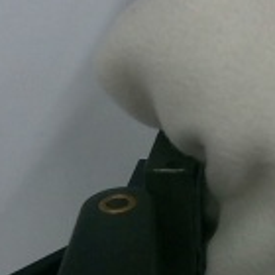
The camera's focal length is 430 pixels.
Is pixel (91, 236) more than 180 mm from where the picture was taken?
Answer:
no
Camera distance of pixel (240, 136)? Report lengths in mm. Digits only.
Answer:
76
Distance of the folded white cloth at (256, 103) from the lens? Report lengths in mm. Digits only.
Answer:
75
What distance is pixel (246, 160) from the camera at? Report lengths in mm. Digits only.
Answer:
78
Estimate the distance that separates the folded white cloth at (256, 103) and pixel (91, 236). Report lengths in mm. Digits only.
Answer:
36
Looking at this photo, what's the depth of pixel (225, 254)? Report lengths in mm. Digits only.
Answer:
84
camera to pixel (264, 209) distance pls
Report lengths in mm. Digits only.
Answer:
80
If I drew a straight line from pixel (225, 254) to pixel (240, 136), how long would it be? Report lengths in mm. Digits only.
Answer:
25
